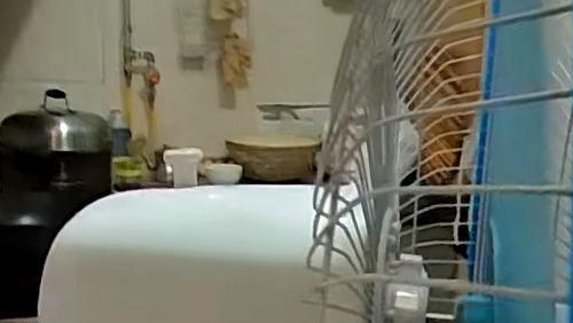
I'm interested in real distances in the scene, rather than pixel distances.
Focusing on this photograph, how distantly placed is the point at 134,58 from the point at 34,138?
1155 millimetres

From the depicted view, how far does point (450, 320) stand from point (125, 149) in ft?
7.836

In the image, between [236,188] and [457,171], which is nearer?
[236,188]

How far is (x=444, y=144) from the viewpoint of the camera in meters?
0.453

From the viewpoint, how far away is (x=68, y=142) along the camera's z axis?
5.561 ft

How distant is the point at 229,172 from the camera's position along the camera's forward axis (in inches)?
100.61

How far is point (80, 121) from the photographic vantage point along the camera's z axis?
1.811 metres

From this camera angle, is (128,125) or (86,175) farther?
(128,125)

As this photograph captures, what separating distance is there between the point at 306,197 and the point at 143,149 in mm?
2352

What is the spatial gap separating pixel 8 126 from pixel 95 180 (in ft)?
0.818

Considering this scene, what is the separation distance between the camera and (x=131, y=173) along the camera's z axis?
7.718ft

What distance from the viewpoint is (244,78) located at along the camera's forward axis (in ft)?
9.671

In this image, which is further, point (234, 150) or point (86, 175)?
point (234, 150)

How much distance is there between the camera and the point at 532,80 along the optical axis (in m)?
0.417

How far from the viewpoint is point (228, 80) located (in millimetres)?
2890

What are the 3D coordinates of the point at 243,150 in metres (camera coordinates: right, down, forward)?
(-0.168, -0.042, 2.709)

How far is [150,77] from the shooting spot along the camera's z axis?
2896mm

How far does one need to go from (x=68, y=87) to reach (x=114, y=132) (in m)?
0.225

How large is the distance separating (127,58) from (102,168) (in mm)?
1037

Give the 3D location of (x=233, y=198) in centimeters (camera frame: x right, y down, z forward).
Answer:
(-2.5, 1.7, 32.2)

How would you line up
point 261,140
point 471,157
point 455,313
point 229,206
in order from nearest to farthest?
point 455,313
point 229,206
point 471,157
point 261,140

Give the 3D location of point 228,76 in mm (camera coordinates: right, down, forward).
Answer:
(-238, -351, 2852)

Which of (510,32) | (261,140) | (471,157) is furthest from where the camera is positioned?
(261,140)
